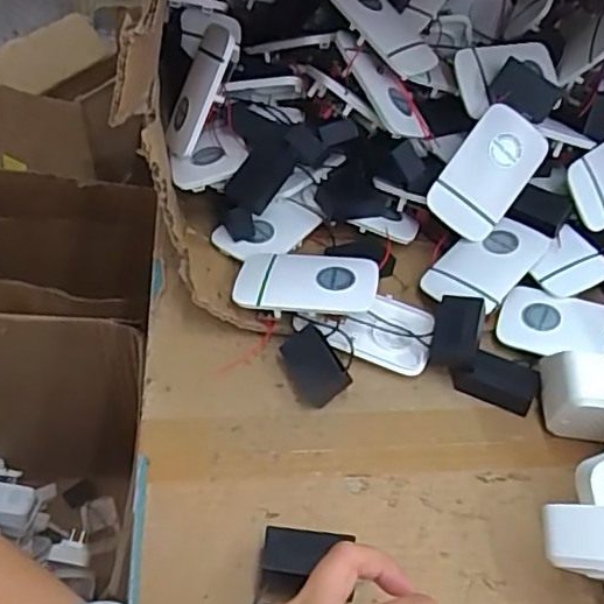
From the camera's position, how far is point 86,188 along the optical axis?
1.216 meters

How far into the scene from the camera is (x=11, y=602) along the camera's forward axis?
295 mm

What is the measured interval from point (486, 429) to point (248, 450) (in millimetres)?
155

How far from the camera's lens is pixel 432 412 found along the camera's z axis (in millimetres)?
446

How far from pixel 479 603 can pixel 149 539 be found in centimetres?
18.0

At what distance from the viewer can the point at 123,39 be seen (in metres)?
0.330

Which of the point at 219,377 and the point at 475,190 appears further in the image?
the point at 475,190

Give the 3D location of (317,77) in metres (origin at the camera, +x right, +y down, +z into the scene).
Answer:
(0.012, -0.166, 0.497)

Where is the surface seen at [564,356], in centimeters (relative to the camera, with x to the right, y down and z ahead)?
(16.3, 3.3, 41.9)

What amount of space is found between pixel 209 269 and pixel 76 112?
1.060 meters

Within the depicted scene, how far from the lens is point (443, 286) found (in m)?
0.496

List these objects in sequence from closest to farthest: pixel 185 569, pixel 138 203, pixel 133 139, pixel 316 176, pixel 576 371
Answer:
pixel 185 569 < pixel 576 371 < pixel 316 176 < pixel 138 203 < pixel 133 139

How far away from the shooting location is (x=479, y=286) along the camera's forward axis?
0.486 metres

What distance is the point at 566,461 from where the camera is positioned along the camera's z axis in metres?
0.429

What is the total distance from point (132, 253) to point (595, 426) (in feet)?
3.431

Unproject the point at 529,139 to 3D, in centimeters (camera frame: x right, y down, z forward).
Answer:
(17.1, -12.2, 50.4)

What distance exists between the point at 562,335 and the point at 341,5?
0.283 m

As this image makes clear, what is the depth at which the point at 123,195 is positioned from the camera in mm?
1222

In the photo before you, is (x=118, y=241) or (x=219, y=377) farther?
(x=118, y=241)

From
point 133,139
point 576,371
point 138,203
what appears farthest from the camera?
point 133,139

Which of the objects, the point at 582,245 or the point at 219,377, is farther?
the point at 582,245

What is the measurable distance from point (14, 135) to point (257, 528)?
4.433 feet

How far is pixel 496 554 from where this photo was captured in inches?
15.00
